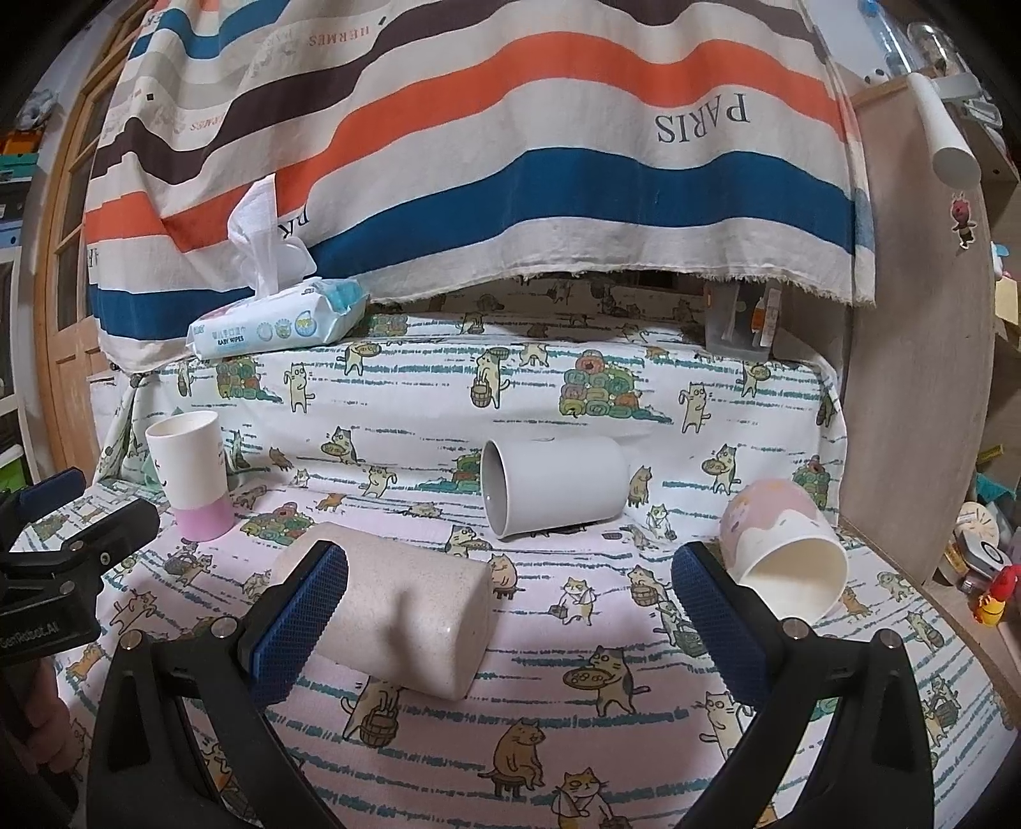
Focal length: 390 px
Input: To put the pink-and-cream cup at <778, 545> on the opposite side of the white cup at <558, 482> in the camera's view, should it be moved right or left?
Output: Left.
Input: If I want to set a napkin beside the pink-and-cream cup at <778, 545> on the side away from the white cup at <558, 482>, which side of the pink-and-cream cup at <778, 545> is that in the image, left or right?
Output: Right.
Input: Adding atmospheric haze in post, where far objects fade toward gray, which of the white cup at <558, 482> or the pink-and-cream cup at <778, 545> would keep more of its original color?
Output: The pink-and-cream cup.
